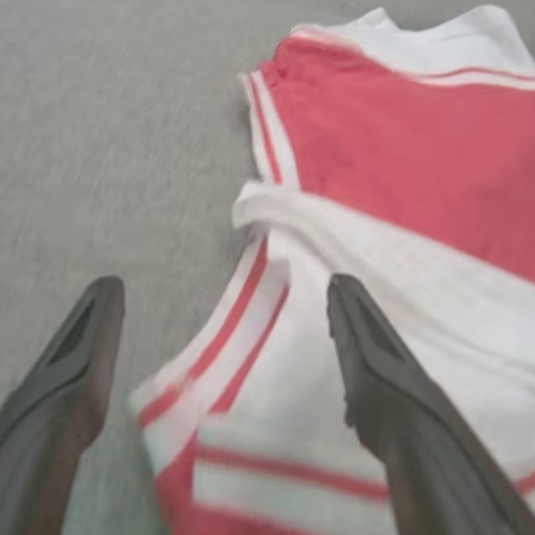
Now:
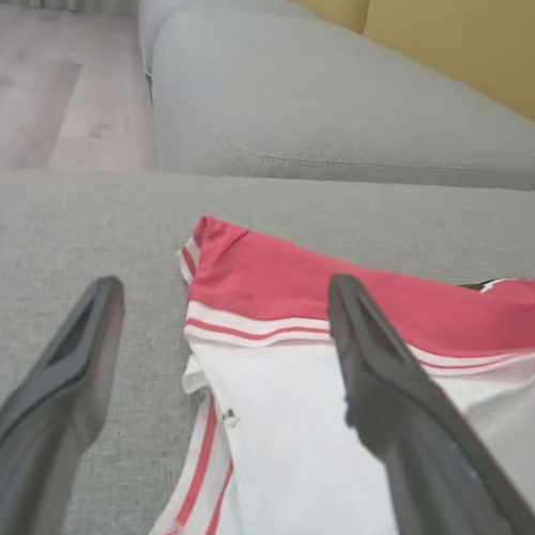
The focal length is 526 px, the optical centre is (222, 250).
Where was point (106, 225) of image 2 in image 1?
[212, 10]
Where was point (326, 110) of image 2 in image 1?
out of view
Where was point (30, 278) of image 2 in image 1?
[137, 30]
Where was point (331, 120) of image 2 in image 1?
out of view
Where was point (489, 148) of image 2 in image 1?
out of view
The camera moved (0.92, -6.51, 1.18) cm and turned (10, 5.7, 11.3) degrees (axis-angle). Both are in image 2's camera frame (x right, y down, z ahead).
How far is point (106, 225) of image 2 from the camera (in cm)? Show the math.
In image 1: (212, 10)
Lens distortion: small
Without the rotation = (212, 10) rotated by (-10, -5.7, -11.3) degrees = (126, 122)
Shift in y = 122 − 225 = -103 px
Pixels from centre = 122 − 250 = -128 px
Depth = (focal length × move down − pixels from centre × move ahead) / shift = (526 × (-6.51) − (-128) × 1.18) / (-103) = (-3424.26 − (-151.04)) / (-103) = -3273.22 / (-103) = 31.8 cm
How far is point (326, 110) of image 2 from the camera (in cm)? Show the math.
In image 1: out of view, so can't triangulate
Depth ≈ 66.6 cm
